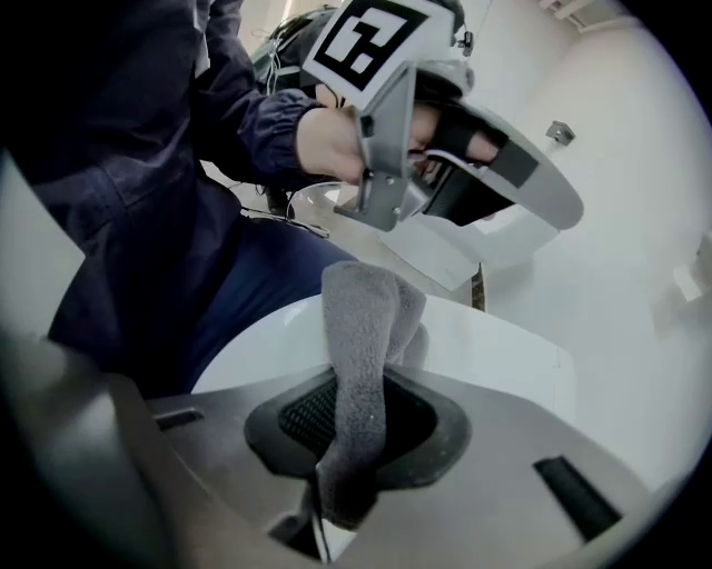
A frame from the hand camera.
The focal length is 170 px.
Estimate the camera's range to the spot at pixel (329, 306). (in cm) approximately 10.6 cm
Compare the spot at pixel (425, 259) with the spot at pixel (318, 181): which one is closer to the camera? the spot at pixel (318, 181)
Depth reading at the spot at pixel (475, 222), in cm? approximately 53.0 cm
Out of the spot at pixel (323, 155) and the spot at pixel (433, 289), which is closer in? the spot at pixel (323, 155)
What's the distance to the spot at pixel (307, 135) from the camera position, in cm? approximately 10.5 cm
